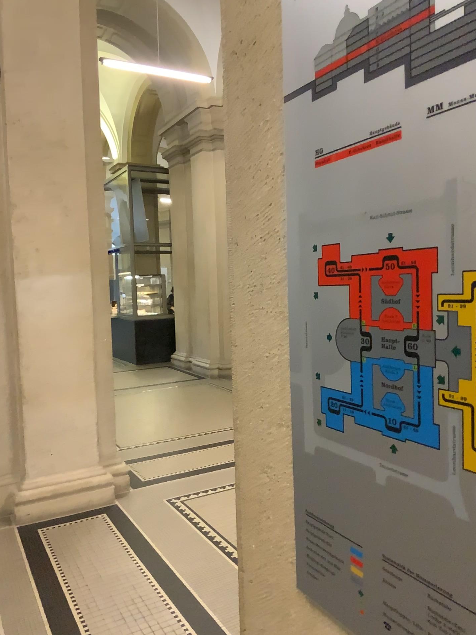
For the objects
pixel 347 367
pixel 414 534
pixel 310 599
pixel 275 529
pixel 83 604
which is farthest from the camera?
pixel 83 604

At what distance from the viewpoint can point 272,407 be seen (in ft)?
2.82

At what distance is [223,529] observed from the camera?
11.8 feet

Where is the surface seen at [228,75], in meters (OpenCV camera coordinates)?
(-0.02, -0.42, 0.91)

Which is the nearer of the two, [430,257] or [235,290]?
[430,257]

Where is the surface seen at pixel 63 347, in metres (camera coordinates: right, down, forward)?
(-1.30, 0.22, 3.94)

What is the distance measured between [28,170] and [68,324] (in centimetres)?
114

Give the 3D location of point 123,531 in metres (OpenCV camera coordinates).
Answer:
(-0.76, 1.41, 3.53)

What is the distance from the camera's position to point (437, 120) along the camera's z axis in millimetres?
532

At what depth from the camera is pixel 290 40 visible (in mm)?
745

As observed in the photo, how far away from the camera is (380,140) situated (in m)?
0.60

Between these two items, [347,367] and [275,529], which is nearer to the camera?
[347,367]

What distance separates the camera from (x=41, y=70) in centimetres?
376

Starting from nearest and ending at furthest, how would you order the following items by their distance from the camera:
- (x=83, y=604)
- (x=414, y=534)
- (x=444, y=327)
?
1. (x=444, y=327)
2. (x=414, y=534)
3. (x=83, y=604)

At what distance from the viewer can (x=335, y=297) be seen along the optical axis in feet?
2.26

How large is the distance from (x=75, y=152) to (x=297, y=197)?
3.56 meters

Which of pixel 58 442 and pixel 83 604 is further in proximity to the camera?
pixel 58 442

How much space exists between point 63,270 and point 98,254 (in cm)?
37

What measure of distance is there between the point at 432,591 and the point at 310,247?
0.43 metres

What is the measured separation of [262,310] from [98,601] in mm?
2541

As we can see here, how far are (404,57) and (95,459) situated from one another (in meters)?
3.99

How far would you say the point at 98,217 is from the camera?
4.18 m

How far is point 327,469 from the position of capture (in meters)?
0.73
